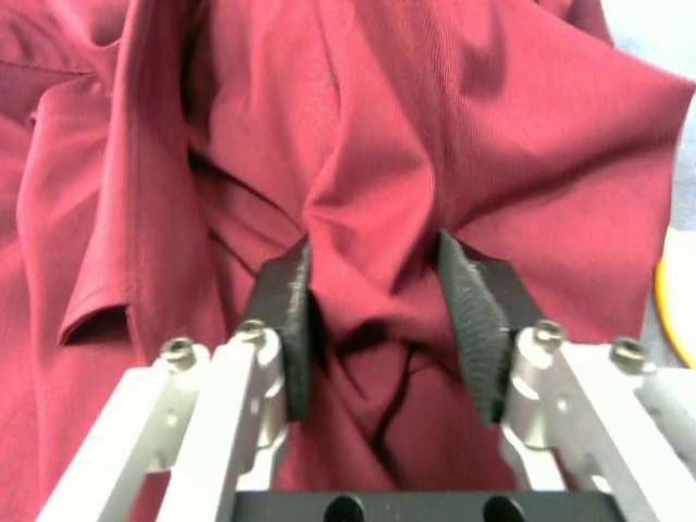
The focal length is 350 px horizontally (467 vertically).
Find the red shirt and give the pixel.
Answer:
(380,129)

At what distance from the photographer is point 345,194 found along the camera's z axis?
12.6cm

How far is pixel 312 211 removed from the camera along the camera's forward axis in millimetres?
130
